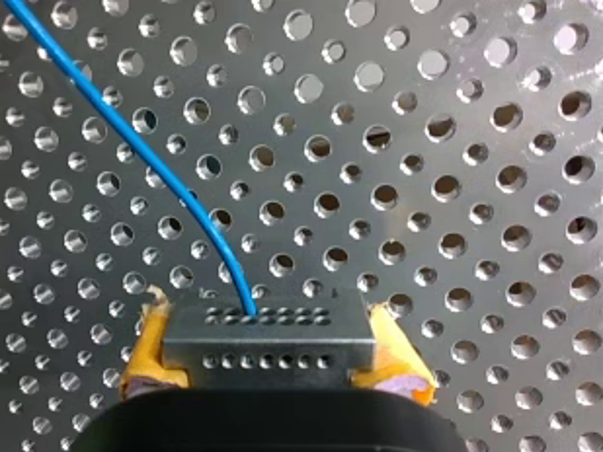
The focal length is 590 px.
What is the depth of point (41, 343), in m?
0.249
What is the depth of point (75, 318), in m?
0.243
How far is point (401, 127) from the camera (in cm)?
19.5
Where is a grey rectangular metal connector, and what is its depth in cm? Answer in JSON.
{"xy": [297, 345], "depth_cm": 11.1}
